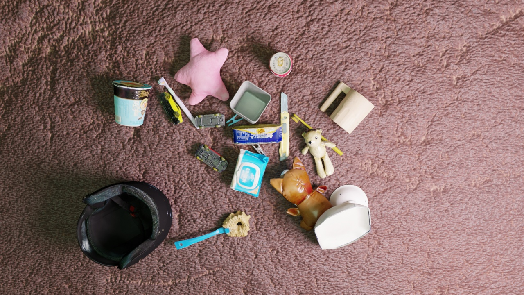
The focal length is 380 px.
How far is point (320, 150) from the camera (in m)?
1.080
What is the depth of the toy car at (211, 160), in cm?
115.4
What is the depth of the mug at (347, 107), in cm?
108.8
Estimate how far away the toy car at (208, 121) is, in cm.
113.6
